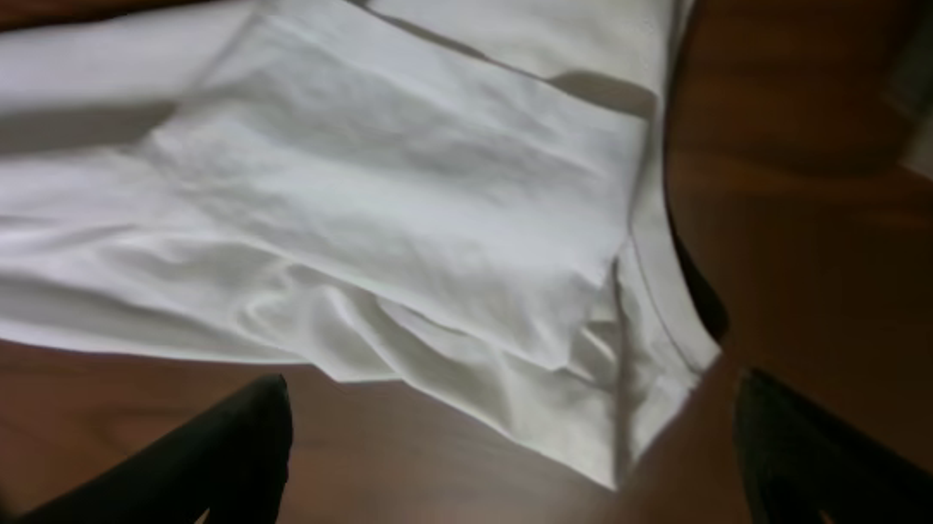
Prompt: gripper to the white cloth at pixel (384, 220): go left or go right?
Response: left

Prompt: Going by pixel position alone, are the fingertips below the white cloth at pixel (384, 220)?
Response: yes

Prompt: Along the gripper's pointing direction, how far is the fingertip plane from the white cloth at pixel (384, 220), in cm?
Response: 14.9

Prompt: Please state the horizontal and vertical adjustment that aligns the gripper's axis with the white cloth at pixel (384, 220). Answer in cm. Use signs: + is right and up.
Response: -5.5, -3.4

